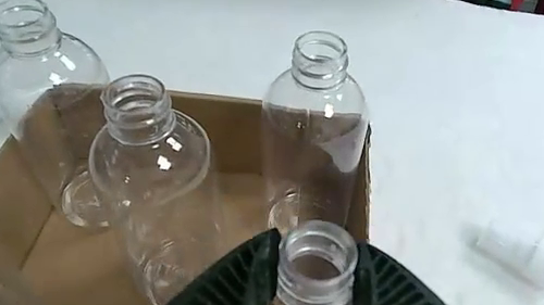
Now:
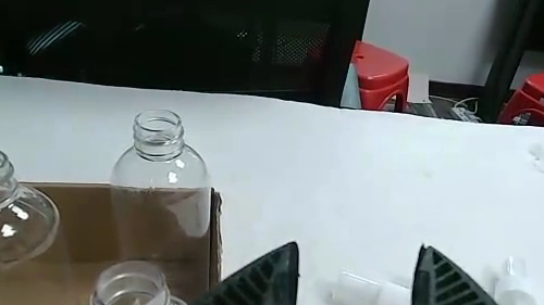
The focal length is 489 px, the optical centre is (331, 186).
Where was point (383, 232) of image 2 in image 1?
[540, 172]
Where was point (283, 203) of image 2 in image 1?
[427, 125]
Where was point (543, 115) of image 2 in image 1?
out of view
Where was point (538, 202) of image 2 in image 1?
out of view
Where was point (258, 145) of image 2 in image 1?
[402, 52]
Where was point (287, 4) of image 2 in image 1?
out of view
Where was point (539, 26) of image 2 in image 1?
out of view
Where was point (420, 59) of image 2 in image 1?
out of view
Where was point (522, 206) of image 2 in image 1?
out of view
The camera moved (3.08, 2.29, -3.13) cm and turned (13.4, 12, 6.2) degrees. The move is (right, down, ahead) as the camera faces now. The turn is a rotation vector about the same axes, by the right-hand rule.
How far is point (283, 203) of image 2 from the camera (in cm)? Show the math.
In image 1: (427, 125)
Lens distortion: small
Corrected for the turn = (427, 125) rotated by (-13.4, -12, -6.2) degrees = (322, 236)
Disparity in x = 322 - 283 = 39 px
Pixels from centre = 322 - 331 = -9 px
Depth = (focal length · move right - pixels from centre · move ahead) / disparity = (489 · 3.08 - (-9) · (-3.13)) / 39 = (1506.12 - 28.17) / 39 = 1477.95 / 39 = 37.9 cm
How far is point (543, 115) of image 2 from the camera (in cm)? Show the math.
In image 1: out of view, so can't triangulate
Depth ≈ 158.6 cm
